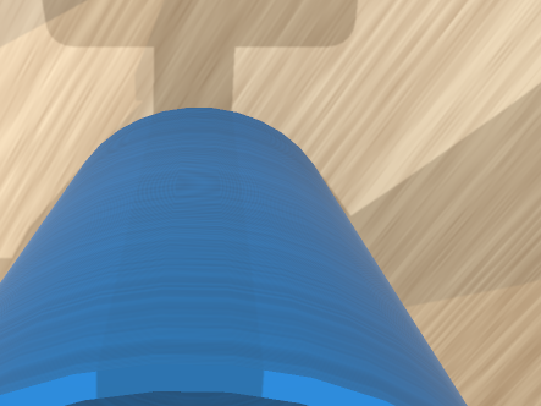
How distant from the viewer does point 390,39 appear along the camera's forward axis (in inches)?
6.34

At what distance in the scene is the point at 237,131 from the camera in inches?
5.96

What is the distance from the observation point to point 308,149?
6.71 inches

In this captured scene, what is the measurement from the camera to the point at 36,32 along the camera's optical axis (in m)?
0.155

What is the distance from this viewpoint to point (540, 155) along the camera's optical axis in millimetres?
174

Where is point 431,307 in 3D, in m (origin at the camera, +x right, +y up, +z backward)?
(0.036, -0.023, -0.190)

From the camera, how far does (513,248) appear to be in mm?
184

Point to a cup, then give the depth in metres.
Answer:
[193,305], 0.084 metres

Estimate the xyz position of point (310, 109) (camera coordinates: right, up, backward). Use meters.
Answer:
(0.008, 0.018, -0.166)

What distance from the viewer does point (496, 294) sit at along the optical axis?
18.9 cm

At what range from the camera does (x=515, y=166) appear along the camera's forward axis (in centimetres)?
17.5
